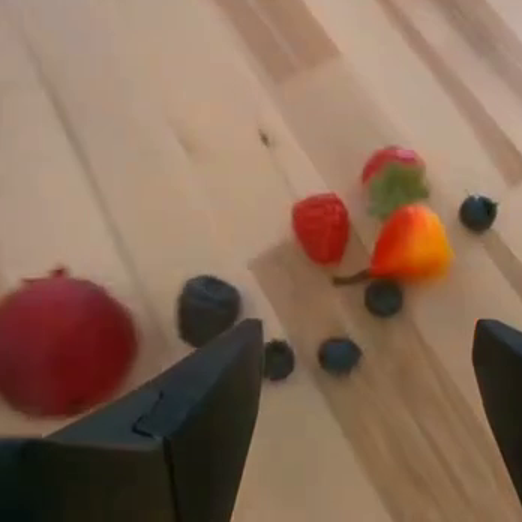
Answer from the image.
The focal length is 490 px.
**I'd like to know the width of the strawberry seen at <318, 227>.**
22 millimetres

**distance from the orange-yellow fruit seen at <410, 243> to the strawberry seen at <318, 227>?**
36 millimetres

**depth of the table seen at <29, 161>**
209 millimetres

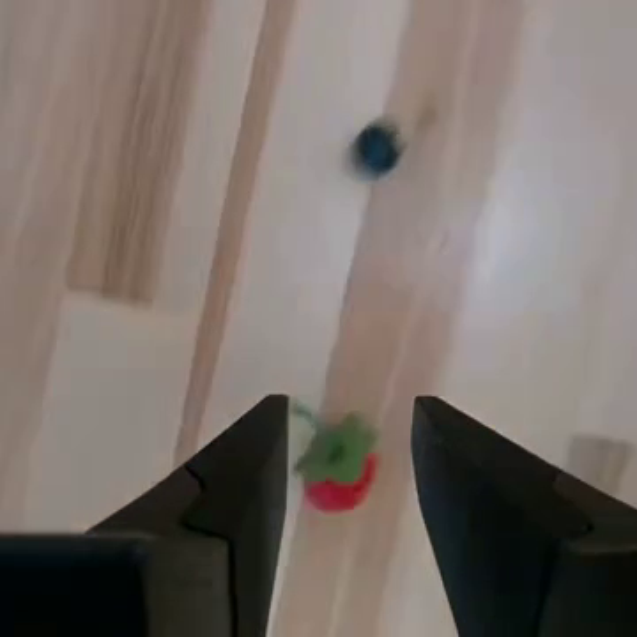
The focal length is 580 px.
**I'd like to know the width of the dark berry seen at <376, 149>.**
19 millimetres

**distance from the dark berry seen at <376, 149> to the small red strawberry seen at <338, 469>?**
101 millimetres

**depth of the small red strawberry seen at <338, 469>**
181 millimetres

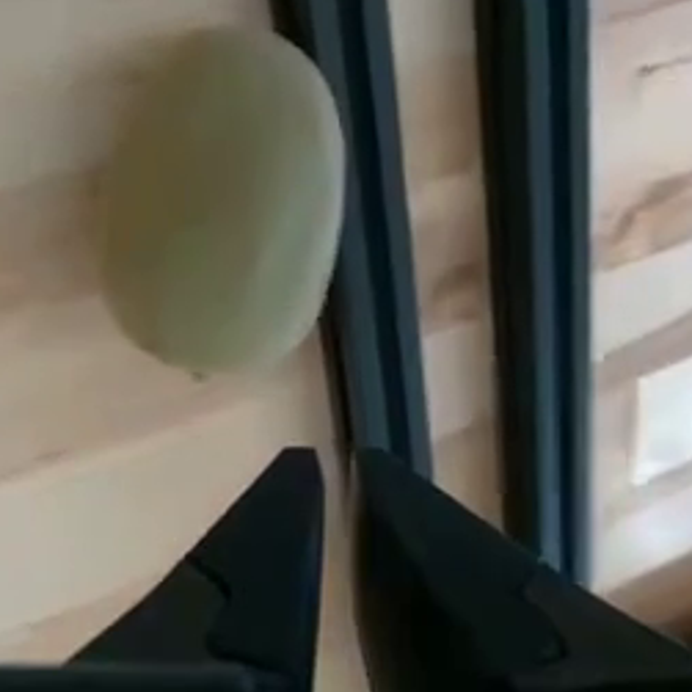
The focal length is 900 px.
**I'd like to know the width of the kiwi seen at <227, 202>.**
56 millimetres

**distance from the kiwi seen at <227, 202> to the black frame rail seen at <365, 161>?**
48 millimetres

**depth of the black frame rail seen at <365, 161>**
220 millimetres

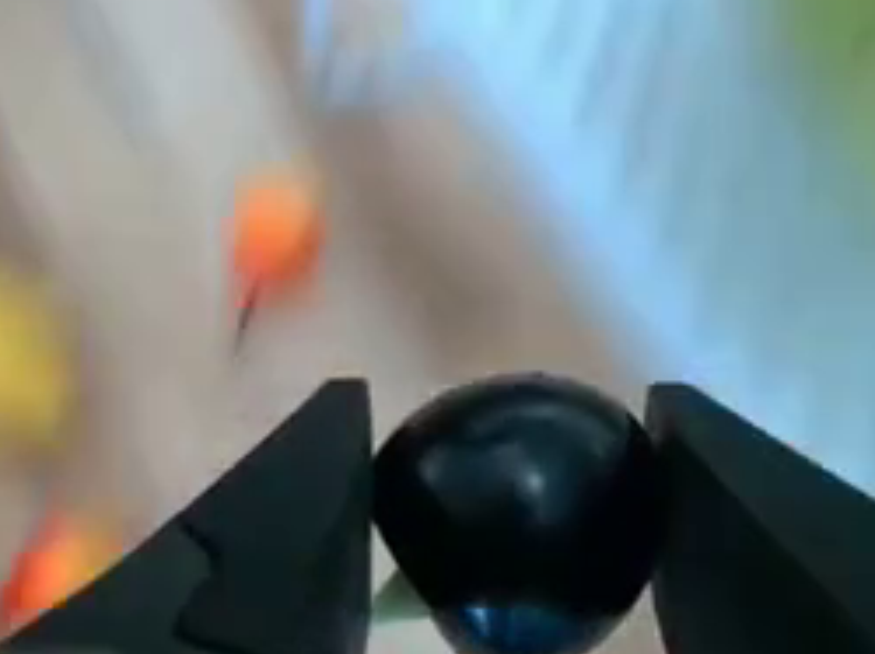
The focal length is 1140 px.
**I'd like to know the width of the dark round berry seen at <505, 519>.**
24 millimetres

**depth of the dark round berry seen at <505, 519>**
93 millimetres

